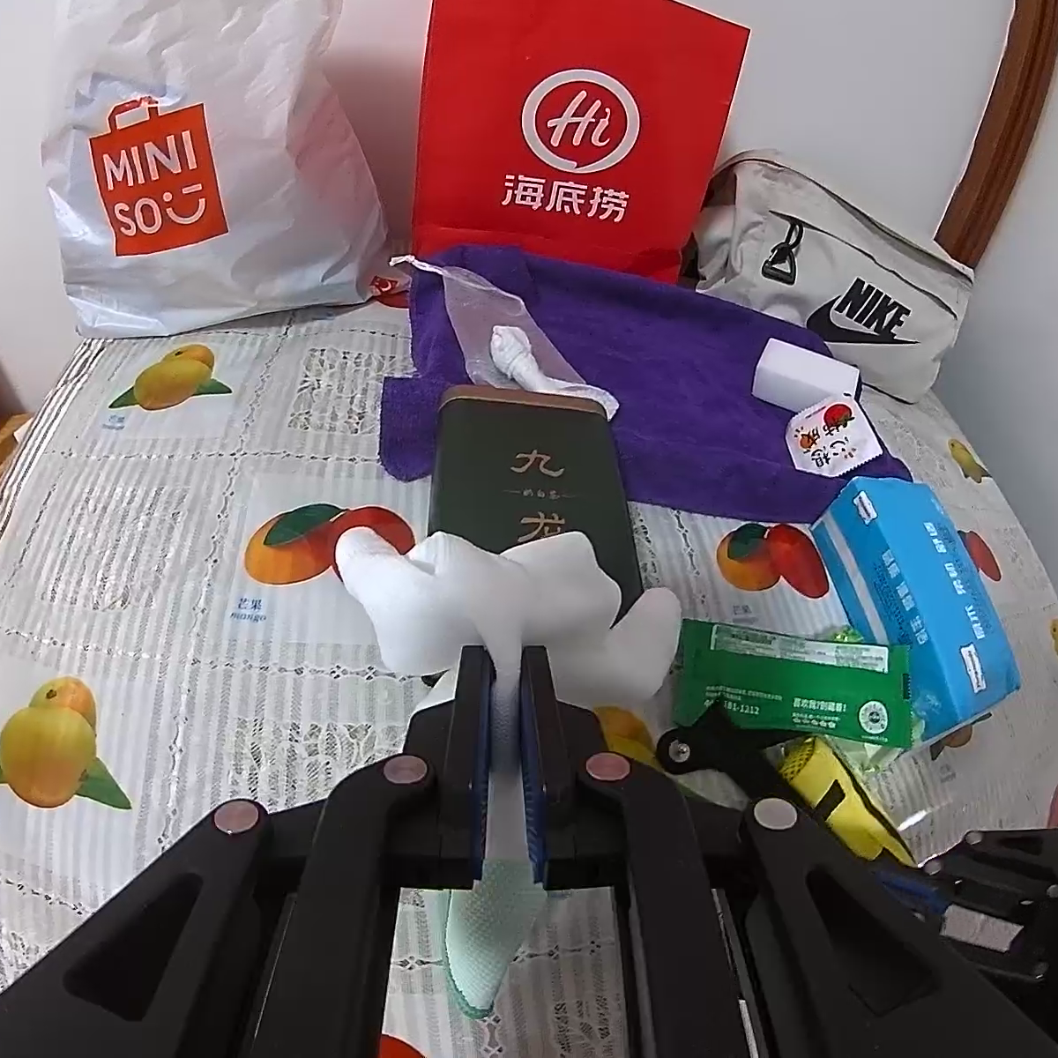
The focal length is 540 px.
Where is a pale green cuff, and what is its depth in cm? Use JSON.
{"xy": [486, 943], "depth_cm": 11.0}
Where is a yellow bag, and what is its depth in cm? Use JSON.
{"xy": [830, 794], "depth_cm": 18.5}
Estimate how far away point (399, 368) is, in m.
0.339
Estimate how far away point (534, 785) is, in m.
0.077
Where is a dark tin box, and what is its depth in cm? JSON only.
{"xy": [531, 485], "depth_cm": 20.8}
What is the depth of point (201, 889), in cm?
5.1
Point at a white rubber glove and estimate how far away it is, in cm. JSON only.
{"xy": [500, 595], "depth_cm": 12.3}
